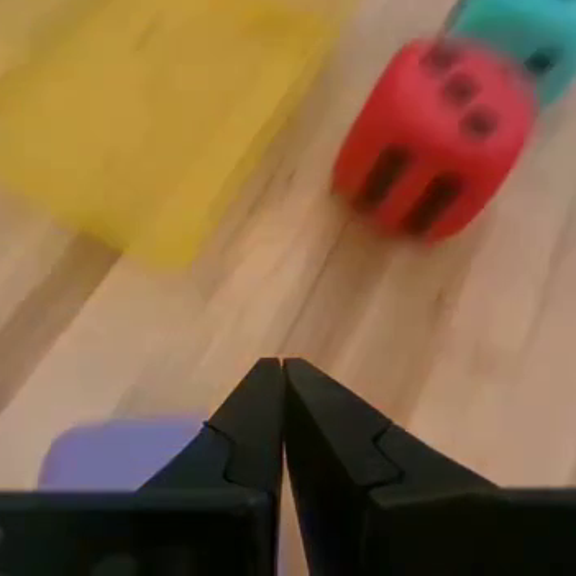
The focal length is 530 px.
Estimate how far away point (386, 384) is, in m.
0.28
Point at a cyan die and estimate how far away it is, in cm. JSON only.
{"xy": [542, 23], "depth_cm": 30.0}
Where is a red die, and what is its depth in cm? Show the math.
Pixel: (440, 130)
Endpoints: (368, 99), (503, 180)
Apparent size = sqrt((503 - 368)^2 + (180 - 99)^2) = 157 px
True size ≈ 7.6 cm
Depth = focal length * true size / apparent size = 530 * 7.6 / 157 = 25.7 cm
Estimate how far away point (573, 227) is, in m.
0.34
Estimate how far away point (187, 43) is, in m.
0.36
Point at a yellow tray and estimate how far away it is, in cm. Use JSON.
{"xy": [109, 94], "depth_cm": 33.4}
